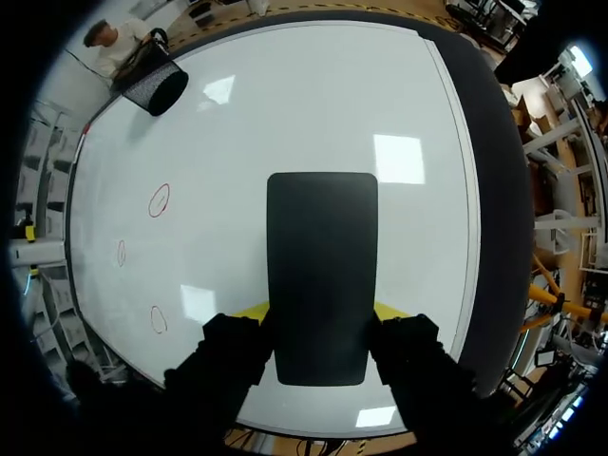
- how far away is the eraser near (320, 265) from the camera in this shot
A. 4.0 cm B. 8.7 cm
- B
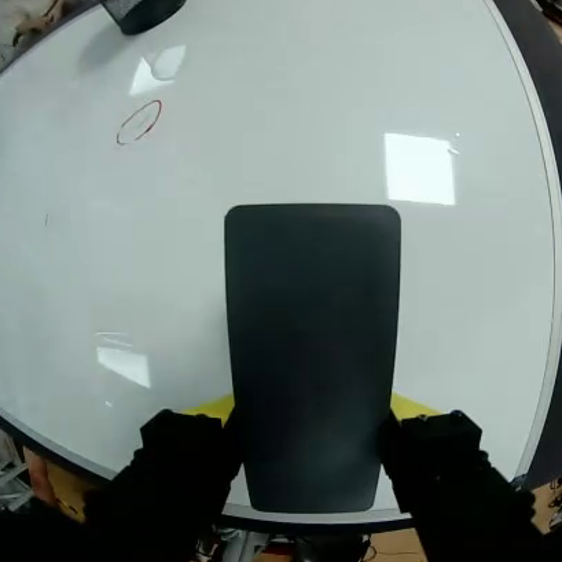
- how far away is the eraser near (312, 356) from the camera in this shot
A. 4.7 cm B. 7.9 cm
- B
